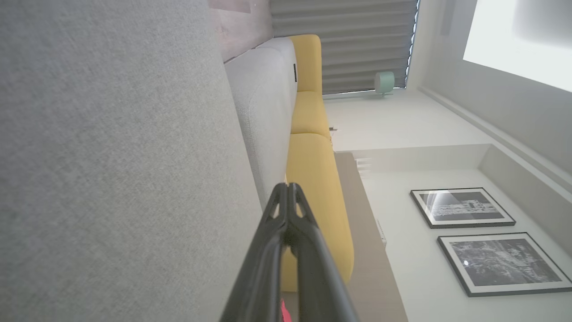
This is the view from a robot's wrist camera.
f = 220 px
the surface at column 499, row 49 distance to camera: 208.0 cm
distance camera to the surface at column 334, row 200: 111.0 cm
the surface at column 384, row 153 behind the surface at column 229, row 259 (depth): 176.2 cm
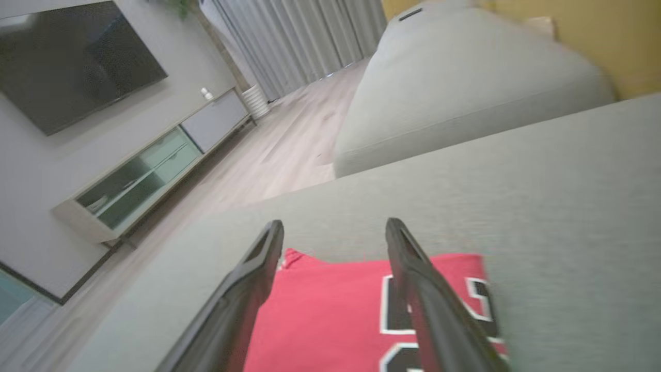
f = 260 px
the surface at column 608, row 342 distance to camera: 13.4 cm
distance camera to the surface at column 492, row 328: 14.8 cm
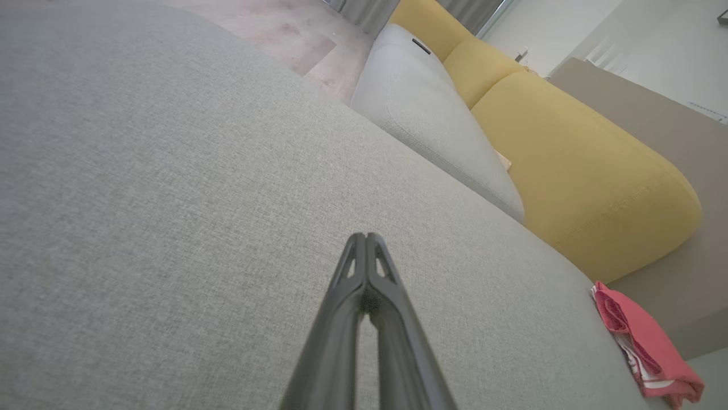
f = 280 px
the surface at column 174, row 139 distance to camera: 19.6 cm
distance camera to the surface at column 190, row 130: 21.0 cm
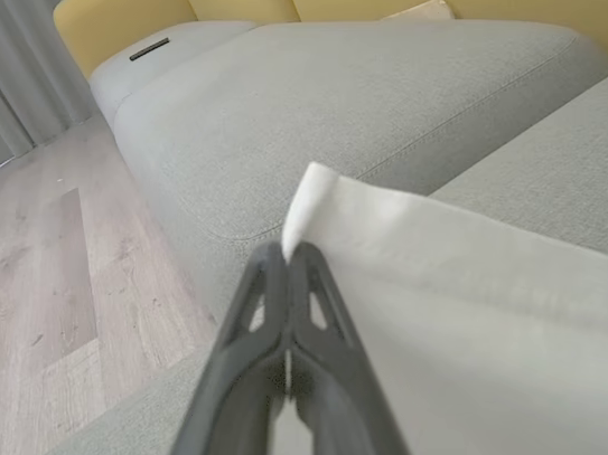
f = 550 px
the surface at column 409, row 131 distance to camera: 60.5 cm
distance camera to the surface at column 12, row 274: 168.7 cm
